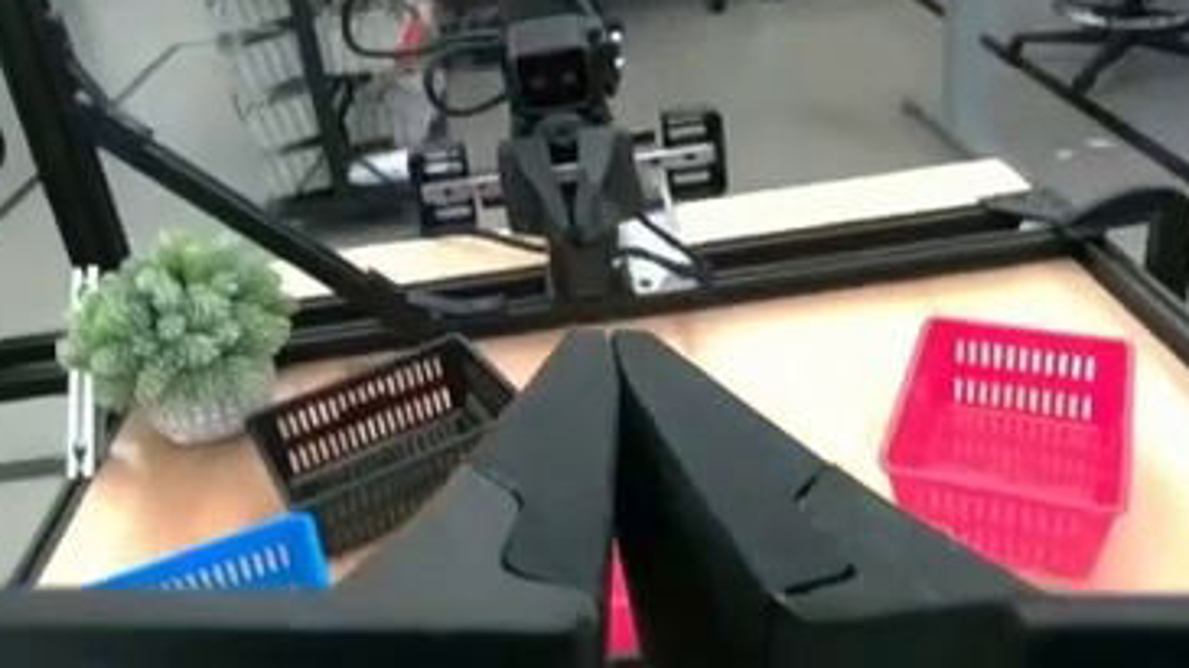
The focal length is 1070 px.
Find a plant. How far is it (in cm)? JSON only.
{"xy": [177, 337], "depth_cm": 66.6}
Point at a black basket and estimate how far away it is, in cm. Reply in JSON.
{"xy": [343, 435], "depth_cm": 69.2}
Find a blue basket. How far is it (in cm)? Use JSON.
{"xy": [262, 558], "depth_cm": 55.9}
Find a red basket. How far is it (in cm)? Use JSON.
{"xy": [1008, 451], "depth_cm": 60.0}
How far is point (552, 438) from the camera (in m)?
0.079
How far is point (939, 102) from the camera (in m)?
3.159
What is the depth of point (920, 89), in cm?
326.9
